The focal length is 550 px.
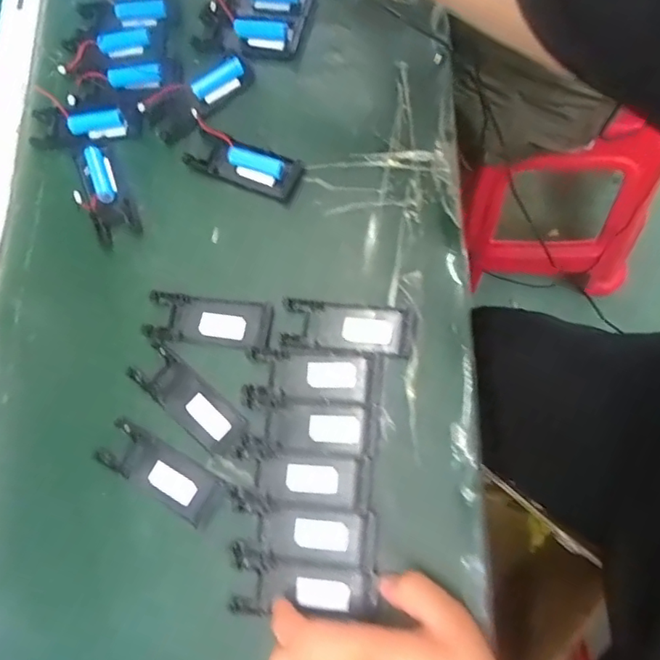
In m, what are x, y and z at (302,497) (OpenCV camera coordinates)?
(-0.020, 0.123, 0.396)

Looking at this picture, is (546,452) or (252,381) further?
(546,452)

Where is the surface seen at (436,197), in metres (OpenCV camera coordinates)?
(0.087, -0.108, 0.455)

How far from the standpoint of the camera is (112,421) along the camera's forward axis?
435mm

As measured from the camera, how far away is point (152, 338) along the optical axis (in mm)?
455

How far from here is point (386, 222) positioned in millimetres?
455

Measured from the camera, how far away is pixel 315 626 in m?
0.329

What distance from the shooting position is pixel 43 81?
0.556 m

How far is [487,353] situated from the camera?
0.577 metres

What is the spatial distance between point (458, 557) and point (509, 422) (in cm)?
23.8

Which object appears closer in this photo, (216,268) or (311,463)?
(311,463)

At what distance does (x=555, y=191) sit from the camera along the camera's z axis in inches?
44.59

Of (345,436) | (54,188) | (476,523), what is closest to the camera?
(476,523)

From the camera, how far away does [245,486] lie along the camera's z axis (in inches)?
15.94

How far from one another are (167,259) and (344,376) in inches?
7.31

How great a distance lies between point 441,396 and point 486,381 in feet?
0.649

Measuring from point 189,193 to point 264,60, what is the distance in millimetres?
145

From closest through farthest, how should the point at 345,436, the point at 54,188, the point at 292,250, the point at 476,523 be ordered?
the point at 476,523 → the point at 345,436 → the point at 292,250 → the point at 54,188

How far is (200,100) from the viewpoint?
51.9 centimetres

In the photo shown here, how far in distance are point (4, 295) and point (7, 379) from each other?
0.077m

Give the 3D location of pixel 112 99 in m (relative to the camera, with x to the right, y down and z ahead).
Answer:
(-0.197, -0.209, 0.525)

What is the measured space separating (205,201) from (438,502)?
12.47 inches

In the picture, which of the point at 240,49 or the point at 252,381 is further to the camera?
the point at 240,49
